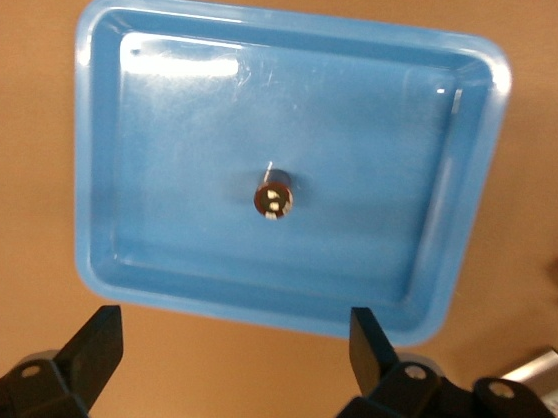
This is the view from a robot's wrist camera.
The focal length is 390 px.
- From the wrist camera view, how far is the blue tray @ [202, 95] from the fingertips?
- My estimate: 8.7 inches.
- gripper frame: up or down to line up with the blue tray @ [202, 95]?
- Move the gripper up.
